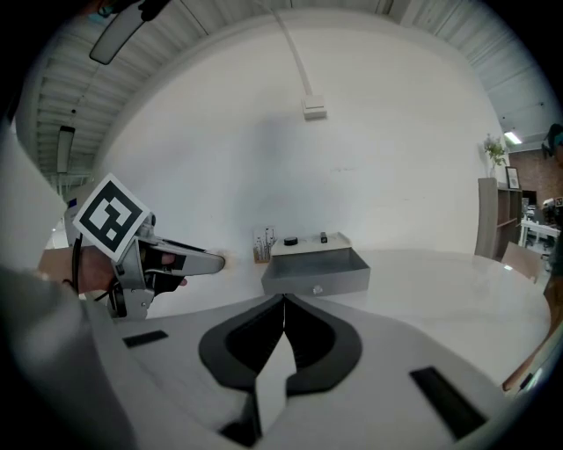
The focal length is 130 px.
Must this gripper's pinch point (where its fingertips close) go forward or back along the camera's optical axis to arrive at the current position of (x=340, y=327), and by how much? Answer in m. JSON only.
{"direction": "back", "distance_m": 0.051}

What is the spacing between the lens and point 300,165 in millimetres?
471

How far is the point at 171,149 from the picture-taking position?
1.796 feet

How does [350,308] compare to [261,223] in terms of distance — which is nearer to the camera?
[350,308]

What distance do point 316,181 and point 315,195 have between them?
2.09 inches

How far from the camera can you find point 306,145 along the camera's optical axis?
0.452 meters

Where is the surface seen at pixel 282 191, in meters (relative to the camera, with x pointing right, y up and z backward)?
(-0.001, 0.141, -0.499)

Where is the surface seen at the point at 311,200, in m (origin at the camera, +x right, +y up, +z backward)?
(0.108, 0.102, -0.487)

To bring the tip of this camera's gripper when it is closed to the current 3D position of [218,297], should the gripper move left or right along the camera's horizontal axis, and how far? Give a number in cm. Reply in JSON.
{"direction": "left", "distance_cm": 17.1}

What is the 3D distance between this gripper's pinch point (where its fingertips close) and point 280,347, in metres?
0.155

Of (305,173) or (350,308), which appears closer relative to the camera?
(350,308)

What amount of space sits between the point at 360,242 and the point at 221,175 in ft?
2.110

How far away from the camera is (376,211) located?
1.480 ft

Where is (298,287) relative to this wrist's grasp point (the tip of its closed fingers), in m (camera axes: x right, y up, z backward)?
(0.041, -0.077, -0.165)

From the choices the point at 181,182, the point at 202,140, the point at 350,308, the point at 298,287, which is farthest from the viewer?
the point at 181,182

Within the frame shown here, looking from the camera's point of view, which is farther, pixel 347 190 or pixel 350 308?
pixel 347 190

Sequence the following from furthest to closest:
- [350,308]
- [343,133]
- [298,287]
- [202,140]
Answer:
[202,140], [343,133], [298,287], [350,308]

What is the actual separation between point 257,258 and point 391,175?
0.635 m

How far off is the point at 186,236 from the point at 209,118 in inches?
24.25

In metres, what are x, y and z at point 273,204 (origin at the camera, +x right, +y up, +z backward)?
(-0.039, 0.092, -0.514)

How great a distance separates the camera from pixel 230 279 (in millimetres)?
415

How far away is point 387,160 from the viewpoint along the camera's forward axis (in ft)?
1.339

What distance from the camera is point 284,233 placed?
0.526 metres

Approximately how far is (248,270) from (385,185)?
618 millimetres

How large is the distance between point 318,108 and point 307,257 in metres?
0.532

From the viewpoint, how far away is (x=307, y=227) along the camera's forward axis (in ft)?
1.662

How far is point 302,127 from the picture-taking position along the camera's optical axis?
1.447 ft
